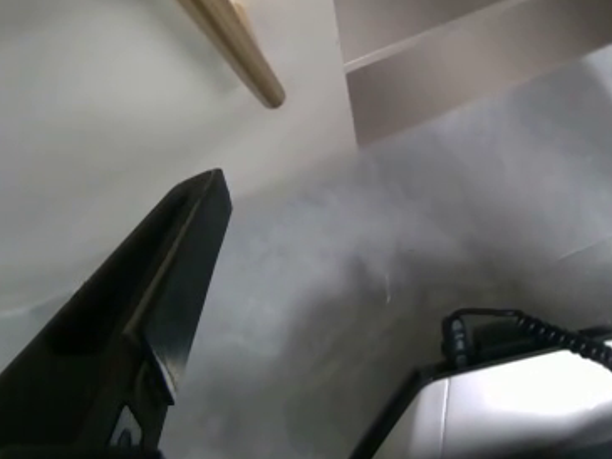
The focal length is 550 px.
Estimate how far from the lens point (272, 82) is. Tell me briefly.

The distance between the lens and point (272, 82) is 7.6 inches.

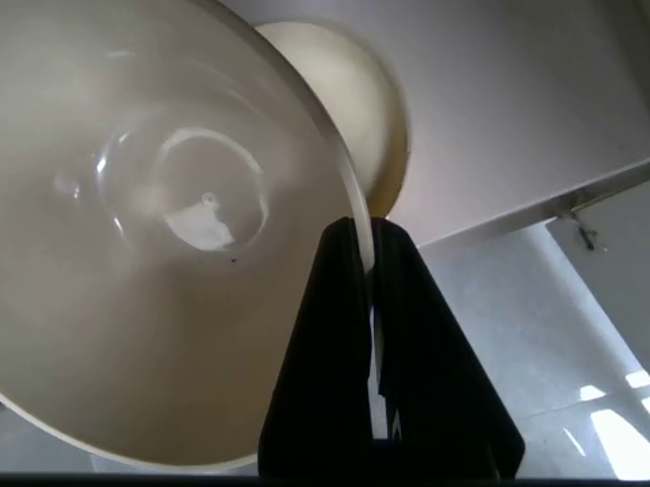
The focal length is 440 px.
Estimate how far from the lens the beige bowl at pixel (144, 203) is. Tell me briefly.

The distance between the lens and the beige bowl at pixel (144, 203) is 7.5 inches.

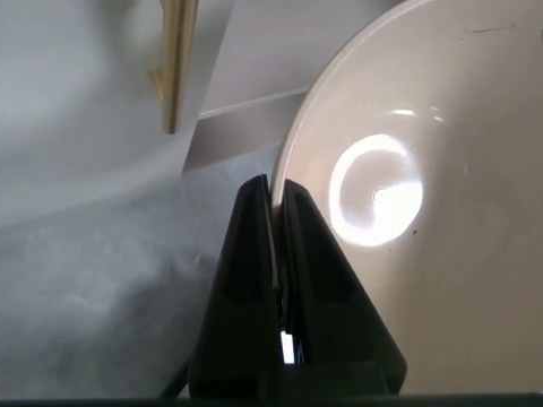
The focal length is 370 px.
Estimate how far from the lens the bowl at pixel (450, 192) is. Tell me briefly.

The distance between the lens and the bowl at pixel (450, 192) is 6.7 inches.

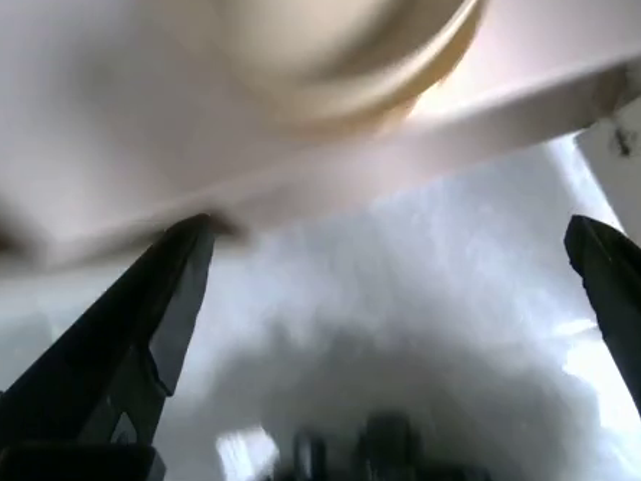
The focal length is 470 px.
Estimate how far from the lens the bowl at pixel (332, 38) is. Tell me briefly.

The distance between the lens and the bowl at pixel (332, 38) is 9.4 inches.

